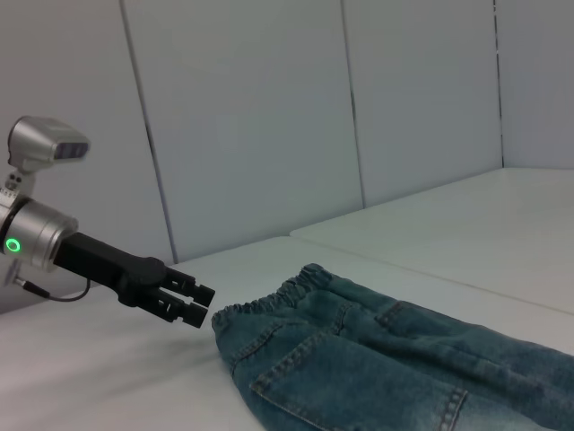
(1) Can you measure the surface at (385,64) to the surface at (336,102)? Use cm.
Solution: ~12.9 cm
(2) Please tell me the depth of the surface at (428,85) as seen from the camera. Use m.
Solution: 1.096 m.
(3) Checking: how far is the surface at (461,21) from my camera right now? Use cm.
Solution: Around 110.8 cm.
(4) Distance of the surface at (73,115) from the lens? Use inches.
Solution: Approximately 31.6 in.
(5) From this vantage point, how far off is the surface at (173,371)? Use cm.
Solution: It's roughly 51.4 cm from the lens.
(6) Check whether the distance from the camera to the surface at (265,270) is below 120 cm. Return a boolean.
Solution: true
